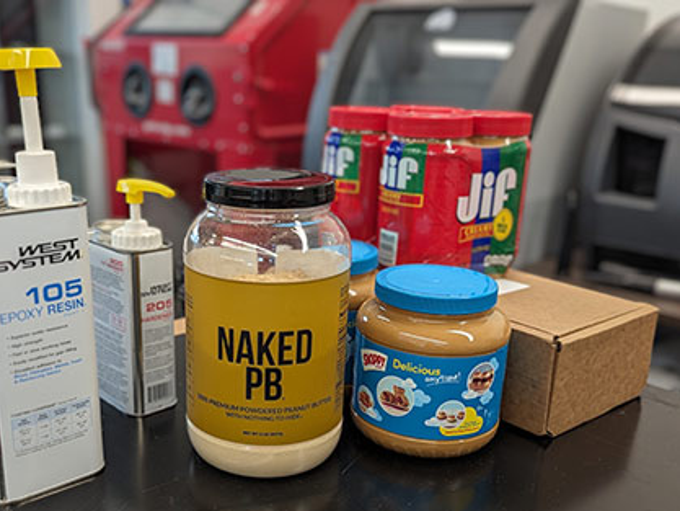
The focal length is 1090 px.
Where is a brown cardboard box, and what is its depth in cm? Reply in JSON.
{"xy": [571, 353], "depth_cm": 91.6}
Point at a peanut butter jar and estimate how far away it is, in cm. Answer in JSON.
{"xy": [429, 361], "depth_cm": 85.7}
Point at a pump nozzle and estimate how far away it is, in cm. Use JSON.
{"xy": [33, 152], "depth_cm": 80.0}
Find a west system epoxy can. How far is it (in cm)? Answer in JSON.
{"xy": [7, 307], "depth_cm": 78.5}
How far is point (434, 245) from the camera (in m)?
1.009
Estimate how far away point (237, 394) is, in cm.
83.9
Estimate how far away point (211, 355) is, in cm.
84.5
